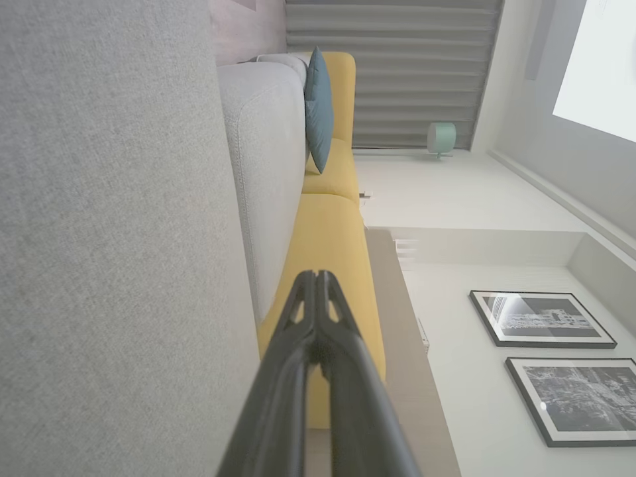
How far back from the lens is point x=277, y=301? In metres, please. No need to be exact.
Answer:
around 0.97 metres
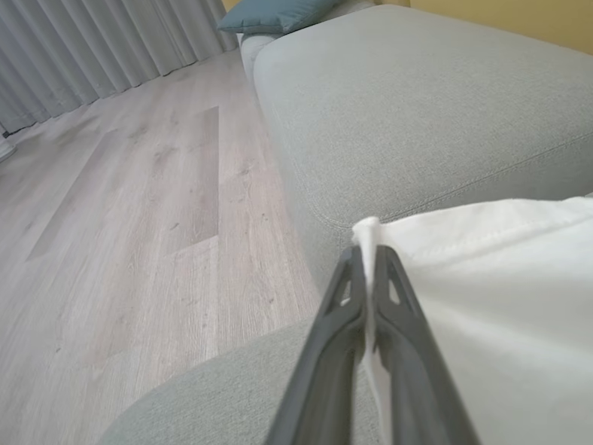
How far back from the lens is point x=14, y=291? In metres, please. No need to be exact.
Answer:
around 1.33 metres
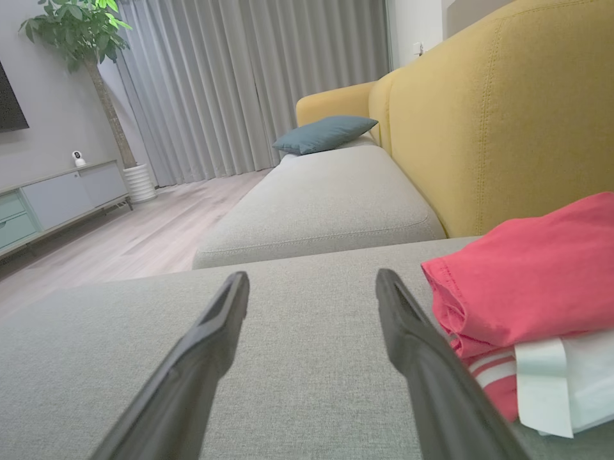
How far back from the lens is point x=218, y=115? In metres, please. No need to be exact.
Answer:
around 3.82 metres
